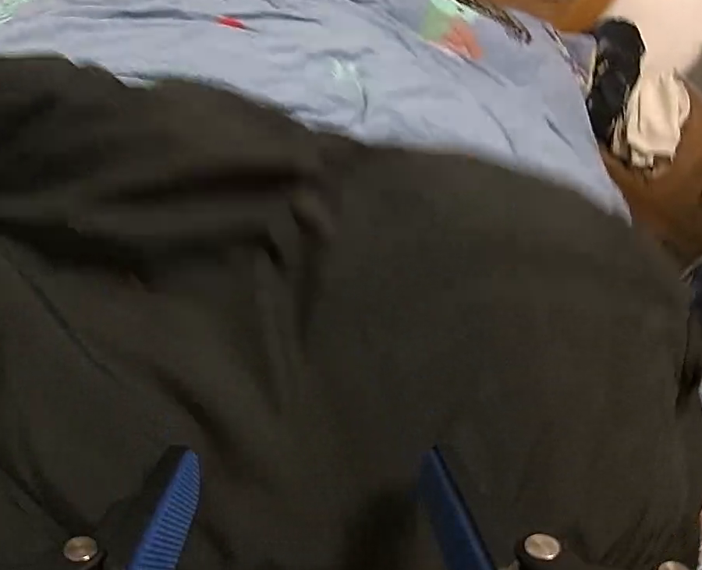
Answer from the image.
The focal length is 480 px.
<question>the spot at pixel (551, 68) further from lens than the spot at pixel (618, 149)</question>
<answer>No.</answer>
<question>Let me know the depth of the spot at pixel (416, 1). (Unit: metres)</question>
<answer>Somewhere near 0.978 meters.</answer>
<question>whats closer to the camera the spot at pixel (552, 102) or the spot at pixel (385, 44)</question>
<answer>Should be the spot at pixel (385, 44).</answer>
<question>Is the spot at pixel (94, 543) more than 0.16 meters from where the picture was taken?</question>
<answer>No.</answer>
